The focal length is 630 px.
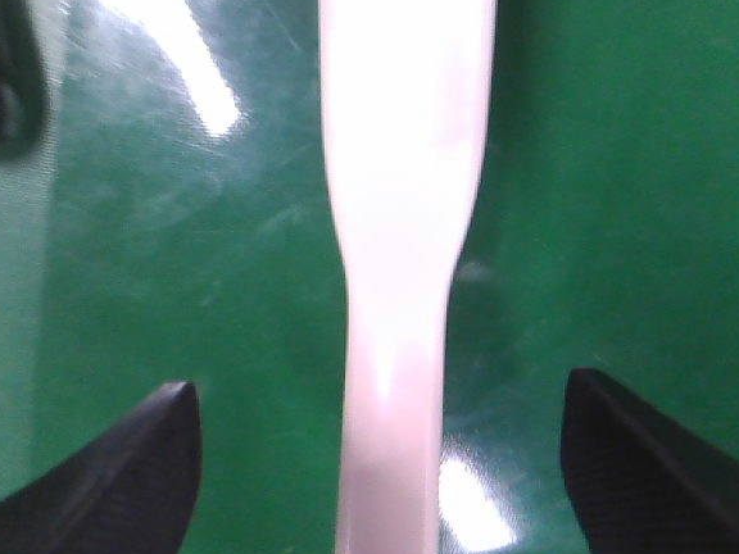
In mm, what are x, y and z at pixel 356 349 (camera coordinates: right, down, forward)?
(-3, 17, 150)

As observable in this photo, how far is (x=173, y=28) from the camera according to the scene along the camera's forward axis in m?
0.19

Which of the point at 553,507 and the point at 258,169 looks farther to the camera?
the point at 553,507

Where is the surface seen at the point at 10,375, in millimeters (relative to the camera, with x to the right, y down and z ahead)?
(-123, 34, 222)

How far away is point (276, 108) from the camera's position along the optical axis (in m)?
0.20

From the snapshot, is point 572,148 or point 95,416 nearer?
point 572,148

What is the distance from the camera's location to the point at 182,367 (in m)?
0.22

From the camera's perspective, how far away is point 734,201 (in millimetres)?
202

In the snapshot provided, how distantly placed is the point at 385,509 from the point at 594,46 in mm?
146

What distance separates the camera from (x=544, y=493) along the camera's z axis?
0.763 ft

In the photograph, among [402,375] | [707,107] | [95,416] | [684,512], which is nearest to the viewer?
[684,512]

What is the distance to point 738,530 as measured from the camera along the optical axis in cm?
6.9

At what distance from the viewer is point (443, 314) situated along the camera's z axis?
150mm

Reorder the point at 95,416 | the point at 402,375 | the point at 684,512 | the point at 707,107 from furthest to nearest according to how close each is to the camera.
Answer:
the point at 95,416, the point at 707,107, the point at 402,375, the point at 684,512

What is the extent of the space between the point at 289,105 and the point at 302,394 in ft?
0.32

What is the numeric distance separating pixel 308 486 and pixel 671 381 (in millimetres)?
133

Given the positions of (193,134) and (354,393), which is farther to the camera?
(193,134)

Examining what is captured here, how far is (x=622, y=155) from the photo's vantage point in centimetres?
19.9

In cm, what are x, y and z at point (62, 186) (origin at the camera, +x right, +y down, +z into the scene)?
(-9.8, -2.9, 20.4)

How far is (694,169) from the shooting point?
0.20 meters

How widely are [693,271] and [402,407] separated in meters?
0.12

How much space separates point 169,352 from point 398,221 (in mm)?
112

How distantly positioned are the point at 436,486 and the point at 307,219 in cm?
9.4
